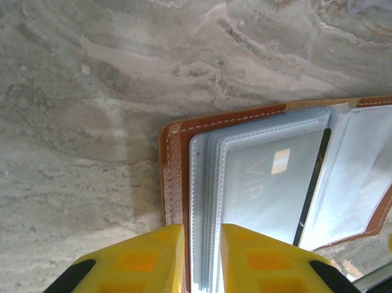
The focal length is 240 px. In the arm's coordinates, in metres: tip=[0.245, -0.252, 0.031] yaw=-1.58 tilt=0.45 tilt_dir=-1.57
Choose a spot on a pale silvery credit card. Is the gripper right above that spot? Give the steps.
Pale silvery credit card: pixel (269, 183)
Where the gripper would land: (193, 222)
Offset right in the image: about 0.034 m
Offset up in the image: about 0.012 m
Image right, in the arm's axes = (cos(yaw), sin(yaw)) = (cos(-1.58), sin(-1.58)) = (-0.009, -1.000)
Image up, in the arm's axes = (-sin(yaw), cos(yaw)) = (1.000, -0.009)
Move = offset right * image right + offset up * image up = 0.034 * (-0.009, -1.000) + 0.012 * (1.000, -0.009) = (0.012, -0.034) m
Target = tip + move = (0.245, -0.252) + (0.012, -0.034) = (0.257, -0.286) m
Length of the move = sqrt(0.012^2 + (-0.034)^2) = 0.036 m
Lined up (within 0.02 m)? 0.036 >= 0.02, so no
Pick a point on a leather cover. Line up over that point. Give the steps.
Leather cover: pixel (173, 177)
Where the gripper would land: (193, 222)
Offset right in the image: about -0.007 m
Offset up in the image: about 0.024 m
Image right, in the arm's axes = (cos(yaw), sin(yaw)) = (cos(-1.58), sin(-1.58)) = (-0.009, -1.000)
Image up, in the arm's axes = (-sin(yaw), cos(yaw)) = (1.000, -0.009)
Move = offset right * image right + offset up * image up = -0.007 * (-0.009, -1.000) + 0.024 * (1.000, -0.009) = (0.024, 0.007) m
Target = tip + move = (0.245, -0.252) + (0.024, 0.007) = (0.269, -0.245) m
Length of the move = sqrt(0.024^2 + 0.007^2) = 0.025 m
Lined up before the move (within 0.02 m)? 0.025 >= 0.02, so no
